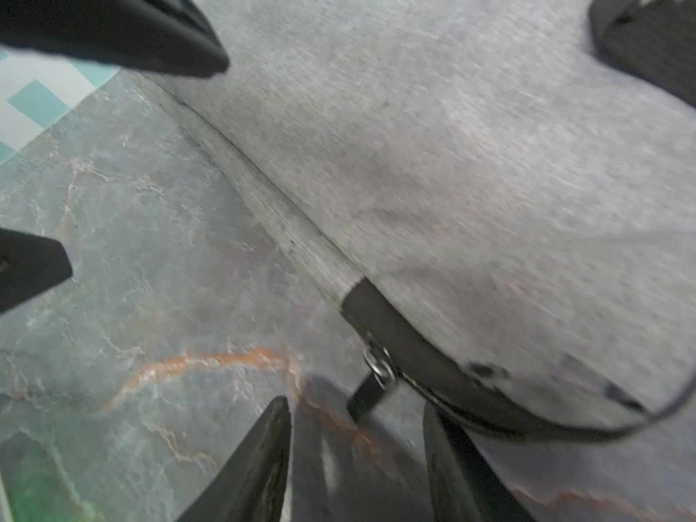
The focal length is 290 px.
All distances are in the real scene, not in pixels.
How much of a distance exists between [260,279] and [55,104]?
0.33 metres

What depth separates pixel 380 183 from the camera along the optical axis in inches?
3.63

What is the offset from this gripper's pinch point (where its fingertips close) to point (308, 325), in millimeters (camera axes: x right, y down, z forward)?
(-21, -25, 26)

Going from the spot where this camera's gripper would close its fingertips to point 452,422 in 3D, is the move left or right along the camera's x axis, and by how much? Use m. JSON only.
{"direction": "right", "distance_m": 0.024}

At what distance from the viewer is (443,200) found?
84mm

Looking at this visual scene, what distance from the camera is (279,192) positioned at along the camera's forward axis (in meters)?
0.11

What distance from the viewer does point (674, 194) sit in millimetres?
70

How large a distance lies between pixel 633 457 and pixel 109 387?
0.19 m

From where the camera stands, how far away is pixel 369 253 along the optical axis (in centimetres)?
8.5

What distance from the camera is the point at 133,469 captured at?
0.12m

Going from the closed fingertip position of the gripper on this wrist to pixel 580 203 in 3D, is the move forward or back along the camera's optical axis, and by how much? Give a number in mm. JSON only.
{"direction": "back", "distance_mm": 22}

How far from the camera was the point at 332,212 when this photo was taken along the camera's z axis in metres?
0.09

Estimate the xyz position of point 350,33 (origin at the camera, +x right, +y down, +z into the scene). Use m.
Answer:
(0.001, -0.096, 0.131)

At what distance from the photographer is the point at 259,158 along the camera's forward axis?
0.370ft

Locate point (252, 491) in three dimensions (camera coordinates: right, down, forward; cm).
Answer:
(-2.1, 4.7, 6.6)

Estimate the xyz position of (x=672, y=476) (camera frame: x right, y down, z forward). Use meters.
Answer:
(0.091, 0.056, 0.079)

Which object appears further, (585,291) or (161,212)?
(161,212)

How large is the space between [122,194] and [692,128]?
10.04 inches

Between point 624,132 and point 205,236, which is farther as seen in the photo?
point 205,236

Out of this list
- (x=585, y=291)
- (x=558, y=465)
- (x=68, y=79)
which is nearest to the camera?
(x=585, y=291)

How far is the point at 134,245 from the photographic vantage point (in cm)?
16.2

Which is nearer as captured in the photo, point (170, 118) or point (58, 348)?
point (58, 348)

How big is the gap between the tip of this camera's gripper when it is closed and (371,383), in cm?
1.4

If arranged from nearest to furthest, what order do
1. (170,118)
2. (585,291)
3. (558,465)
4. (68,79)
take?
(585,291), (558,465), (170,118), (68,79)

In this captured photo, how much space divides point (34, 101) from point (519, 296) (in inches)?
16.75

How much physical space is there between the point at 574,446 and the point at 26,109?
1.501 feet

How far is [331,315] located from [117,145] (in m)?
0.20
